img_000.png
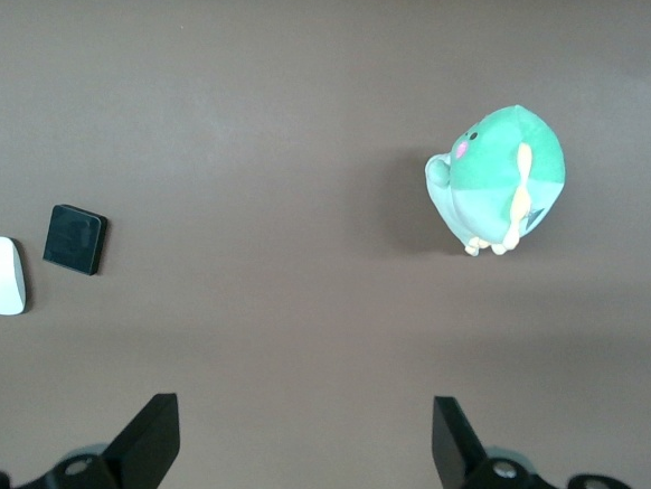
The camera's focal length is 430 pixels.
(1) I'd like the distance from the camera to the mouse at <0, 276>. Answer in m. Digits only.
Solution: 0.616
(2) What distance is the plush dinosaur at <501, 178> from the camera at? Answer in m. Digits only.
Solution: 0.377
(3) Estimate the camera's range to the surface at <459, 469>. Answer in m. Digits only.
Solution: 0.115
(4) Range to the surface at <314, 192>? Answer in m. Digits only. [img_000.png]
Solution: 0.576
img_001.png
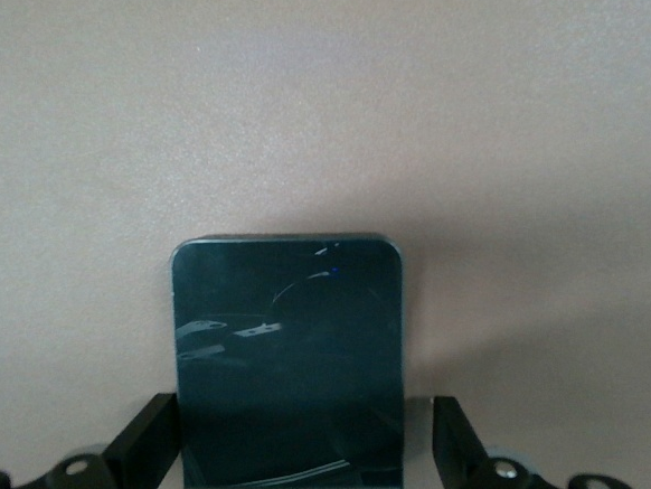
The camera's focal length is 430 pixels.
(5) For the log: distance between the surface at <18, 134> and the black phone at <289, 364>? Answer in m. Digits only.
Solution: 0.124
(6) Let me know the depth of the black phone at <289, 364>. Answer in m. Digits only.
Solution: 0.139
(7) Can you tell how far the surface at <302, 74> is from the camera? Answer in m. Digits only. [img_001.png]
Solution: 0.147
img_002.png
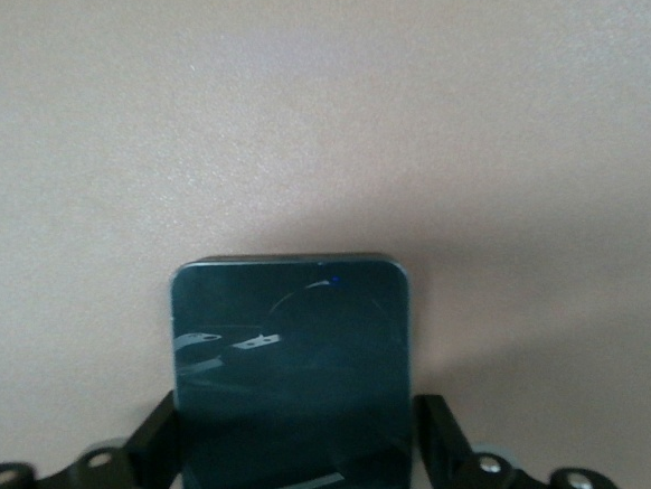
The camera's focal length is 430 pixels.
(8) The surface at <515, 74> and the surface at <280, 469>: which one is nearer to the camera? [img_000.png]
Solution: surface at <515, 74>
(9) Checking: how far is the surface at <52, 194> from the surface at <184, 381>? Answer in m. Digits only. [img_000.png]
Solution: 0.323
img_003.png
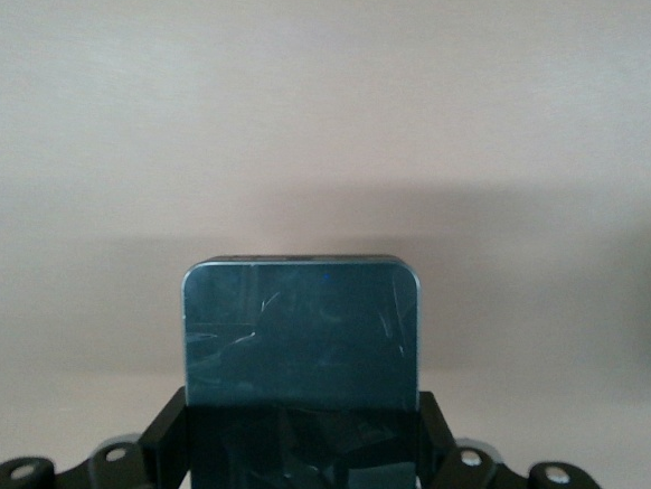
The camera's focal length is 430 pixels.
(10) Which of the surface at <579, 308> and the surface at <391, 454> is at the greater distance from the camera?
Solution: surface at <579, 308>
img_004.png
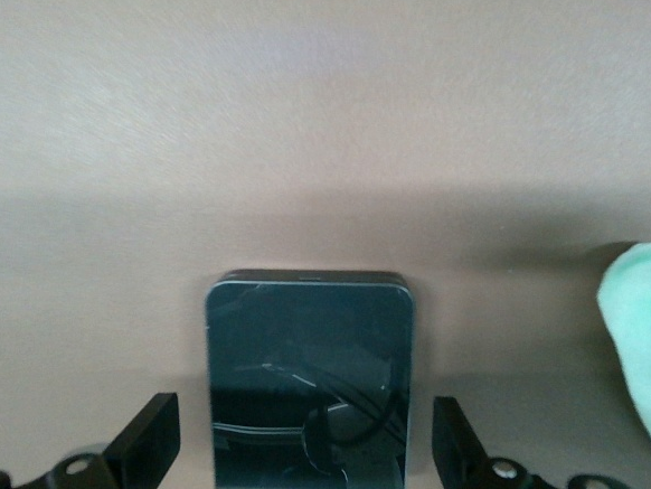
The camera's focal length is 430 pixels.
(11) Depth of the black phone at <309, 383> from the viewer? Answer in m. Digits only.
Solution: 0.151
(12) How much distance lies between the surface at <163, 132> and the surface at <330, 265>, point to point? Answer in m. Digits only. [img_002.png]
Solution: 0.074
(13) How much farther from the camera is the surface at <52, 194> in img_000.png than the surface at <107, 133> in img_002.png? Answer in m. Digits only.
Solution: 0.469
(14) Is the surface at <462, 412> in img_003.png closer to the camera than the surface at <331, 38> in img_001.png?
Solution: no
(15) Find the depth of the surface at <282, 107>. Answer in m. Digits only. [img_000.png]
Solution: 0.568
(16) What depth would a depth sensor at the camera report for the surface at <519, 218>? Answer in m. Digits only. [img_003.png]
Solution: 0.265
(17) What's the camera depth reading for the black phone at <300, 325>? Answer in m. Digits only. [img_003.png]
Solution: 0.138
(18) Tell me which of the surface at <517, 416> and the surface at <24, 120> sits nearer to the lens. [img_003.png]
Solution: surface at <24, 120>
